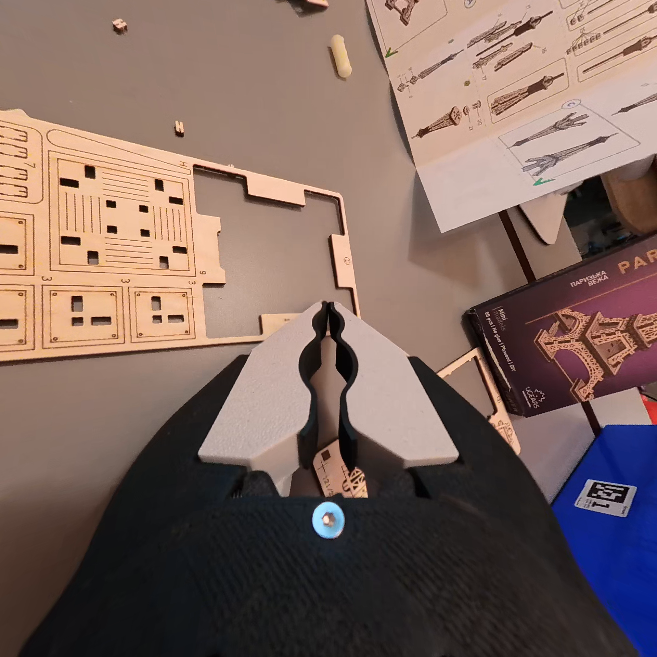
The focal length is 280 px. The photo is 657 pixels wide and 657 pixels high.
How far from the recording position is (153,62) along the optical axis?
137 mm

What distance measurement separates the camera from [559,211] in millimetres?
366

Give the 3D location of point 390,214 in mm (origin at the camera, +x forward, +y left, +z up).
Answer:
(204, -46, 85)

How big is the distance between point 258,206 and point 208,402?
0.115 metres

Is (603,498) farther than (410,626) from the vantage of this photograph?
Yes

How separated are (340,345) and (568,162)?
18.6cm

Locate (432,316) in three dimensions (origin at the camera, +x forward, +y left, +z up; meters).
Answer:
(0.204, -0.077, 0.009)

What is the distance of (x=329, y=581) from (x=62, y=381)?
112mm

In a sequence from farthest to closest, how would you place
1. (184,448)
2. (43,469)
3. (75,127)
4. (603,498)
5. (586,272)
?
(603,498), (586,272), (75,127), (43,469), (184,448)

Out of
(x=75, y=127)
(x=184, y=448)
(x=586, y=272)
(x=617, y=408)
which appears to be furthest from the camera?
(x=617, y=408)

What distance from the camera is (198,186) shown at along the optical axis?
137 millimetres

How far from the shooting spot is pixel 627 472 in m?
0.233

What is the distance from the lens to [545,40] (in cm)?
19.1

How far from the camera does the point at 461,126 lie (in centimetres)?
21.4

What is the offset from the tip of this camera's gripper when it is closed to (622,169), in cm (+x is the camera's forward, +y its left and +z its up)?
(4.5, -21.0, 9.9)

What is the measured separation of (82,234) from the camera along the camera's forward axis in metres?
0.108

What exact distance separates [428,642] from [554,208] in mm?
472

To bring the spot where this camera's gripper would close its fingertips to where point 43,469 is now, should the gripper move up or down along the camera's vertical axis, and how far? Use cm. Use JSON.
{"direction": "down", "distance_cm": 6.1}

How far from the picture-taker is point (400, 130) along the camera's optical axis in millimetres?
231

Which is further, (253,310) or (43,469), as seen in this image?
(253,310)

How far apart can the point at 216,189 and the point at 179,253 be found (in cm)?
4.2

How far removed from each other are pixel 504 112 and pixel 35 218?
0.286 metres

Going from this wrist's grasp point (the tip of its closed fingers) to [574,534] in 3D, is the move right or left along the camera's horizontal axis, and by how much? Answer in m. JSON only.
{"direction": "right", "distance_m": 0.175}

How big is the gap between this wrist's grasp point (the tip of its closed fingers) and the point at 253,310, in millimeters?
41

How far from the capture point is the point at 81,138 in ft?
0.374

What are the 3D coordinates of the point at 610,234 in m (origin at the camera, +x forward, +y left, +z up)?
(2.174, -2.225, 0.741)
